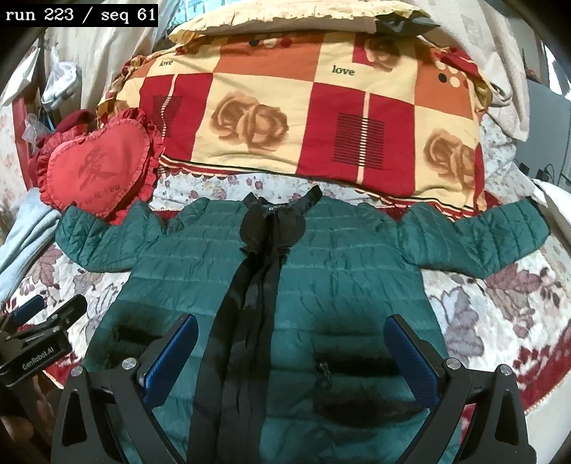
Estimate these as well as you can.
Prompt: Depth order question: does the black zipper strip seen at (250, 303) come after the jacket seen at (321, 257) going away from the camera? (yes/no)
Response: no

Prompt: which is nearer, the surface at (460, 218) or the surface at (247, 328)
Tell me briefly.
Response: The surface at (247, 328), by the look of it.

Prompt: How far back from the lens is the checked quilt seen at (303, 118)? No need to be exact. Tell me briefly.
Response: Its depth is about 45 cm.

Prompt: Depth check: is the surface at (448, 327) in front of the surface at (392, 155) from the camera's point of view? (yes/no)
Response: yes

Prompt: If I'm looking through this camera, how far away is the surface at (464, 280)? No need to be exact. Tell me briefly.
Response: Roughly 30 cm from the viewpoint.

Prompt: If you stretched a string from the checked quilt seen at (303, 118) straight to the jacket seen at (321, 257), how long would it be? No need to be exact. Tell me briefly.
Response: I'd say 35 cm.

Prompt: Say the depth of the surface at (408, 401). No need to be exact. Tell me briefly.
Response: 15 cm from the camera.

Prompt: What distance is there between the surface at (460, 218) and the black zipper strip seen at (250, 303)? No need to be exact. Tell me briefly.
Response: I get 51 cm.

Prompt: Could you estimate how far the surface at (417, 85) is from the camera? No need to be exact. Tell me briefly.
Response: It's about 37 cm away.

